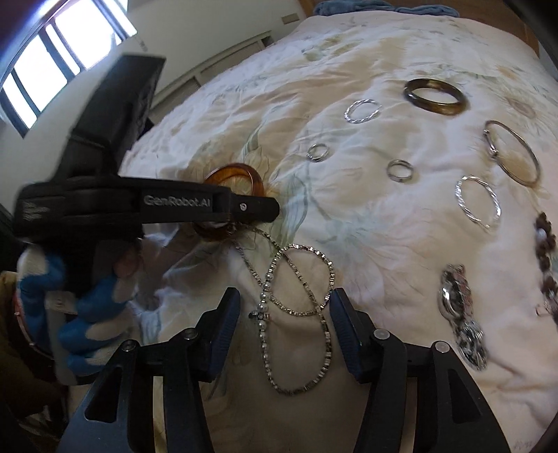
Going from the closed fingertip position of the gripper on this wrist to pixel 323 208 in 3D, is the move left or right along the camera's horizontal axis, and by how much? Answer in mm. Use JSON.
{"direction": "right", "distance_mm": 24}

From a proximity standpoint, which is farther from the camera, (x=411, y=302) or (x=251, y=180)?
(x=251, y=180)

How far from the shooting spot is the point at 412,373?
0.198ft

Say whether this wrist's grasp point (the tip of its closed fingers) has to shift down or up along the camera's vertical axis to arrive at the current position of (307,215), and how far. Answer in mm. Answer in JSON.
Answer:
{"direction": "up", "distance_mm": 51}

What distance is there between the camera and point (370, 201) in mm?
127

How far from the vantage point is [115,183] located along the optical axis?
0.06 meters

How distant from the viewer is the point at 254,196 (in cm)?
14.3

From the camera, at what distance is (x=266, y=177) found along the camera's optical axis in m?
0.18

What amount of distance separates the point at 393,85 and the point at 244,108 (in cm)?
19.3

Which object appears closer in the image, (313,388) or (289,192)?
(313,388)

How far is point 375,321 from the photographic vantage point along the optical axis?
8.7 cm

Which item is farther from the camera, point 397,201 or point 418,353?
point 397,201

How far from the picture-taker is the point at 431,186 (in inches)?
4.45

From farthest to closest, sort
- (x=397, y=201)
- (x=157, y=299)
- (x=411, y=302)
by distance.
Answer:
(x=157, y=299) → (x=397, y=201) → (x=411, y=302)

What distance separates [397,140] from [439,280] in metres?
0.12

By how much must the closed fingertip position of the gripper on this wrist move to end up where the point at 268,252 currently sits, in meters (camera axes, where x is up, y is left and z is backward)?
(0.027, 0.011, -0.004)

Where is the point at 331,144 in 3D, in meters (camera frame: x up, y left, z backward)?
(0.080, -0.041, -0.170)

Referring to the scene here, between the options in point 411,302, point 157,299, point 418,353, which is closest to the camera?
point 418,353

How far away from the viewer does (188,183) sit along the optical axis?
85 millimetres

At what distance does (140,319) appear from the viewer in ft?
0.46

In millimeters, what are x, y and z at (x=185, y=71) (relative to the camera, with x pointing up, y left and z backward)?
(1141, 676, -1030)

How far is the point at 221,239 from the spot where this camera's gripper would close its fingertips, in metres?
0.07

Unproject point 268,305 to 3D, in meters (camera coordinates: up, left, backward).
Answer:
(-0.037, 0.009, -0.114)

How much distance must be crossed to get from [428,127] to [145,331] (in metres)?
0.29

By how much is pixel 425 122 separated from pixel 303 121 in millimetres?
125

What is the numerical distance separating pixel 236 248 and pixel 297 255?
0.04 m

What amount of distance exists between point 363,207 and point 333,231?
0.03 metres
